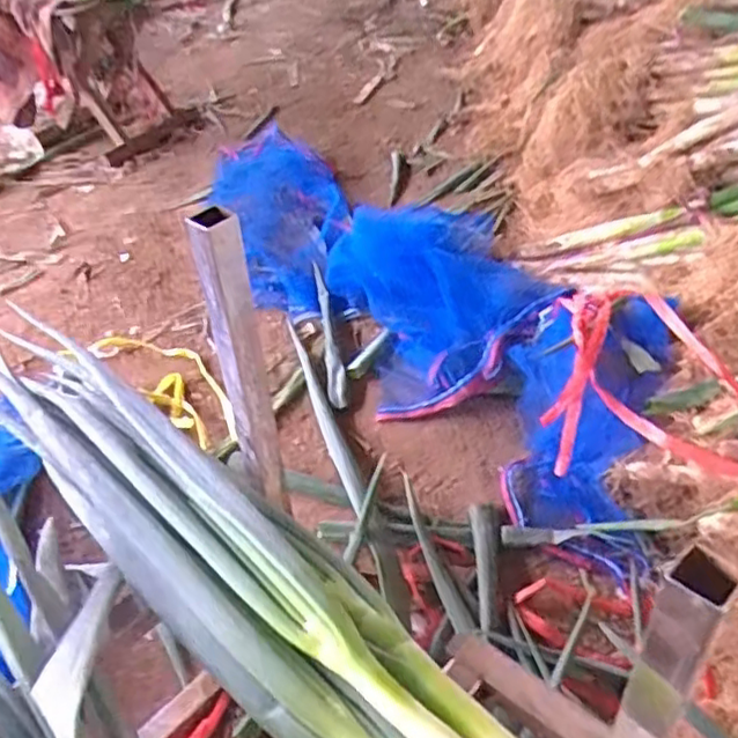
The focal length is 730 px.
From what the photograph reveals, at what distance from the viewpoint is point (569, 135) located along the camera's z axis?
4.396ft

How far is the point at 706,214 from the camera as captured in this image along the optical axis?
1.05 meters

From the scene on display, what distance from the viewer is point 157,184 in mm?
1459

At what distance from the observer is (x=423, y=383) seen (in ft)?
3.32

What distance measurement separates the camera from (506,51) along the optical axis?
1.78 m

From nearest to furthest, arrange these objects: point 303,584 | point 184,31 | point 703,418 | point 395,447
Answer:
point 303,584 → point 703,418 → point 395,447 → point 184,31

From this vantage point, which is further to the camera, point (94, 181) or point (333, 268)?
point (94, 181)

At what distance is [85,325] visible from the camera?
119.4cm

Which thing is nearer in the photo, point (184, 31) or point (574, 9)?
point (574, 9)

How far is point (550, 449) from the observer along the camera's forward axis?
891mm

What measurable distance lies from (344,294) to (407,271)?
10.9 cm

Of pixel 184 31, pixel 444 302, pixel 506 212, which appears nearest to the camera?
pixel 444 302

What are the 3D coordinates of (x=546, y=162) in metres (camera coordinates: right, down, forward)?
(0.341, -0.397, 1.405)

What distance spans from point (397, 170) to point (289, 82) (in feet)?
1.98

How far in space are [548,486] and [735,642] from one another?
10.62 inches

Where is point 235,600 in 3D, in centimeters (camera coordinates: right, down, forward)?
(-10.1, 17.6, 55.3)

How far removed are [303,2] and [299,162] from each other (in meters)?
1.05

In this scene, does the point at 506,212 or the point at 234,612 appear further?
the point at 506,212

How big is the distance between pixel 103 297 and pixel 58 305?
0.07 m

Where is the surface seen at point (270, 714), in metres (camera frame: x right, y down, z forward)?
(-0.067, 0.234, 0.495)

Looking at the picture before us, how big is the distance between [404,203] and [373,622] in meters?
1.03

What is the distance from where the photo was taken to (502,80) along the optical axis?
1.79 m

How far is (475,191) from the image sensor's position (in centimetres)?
144.9
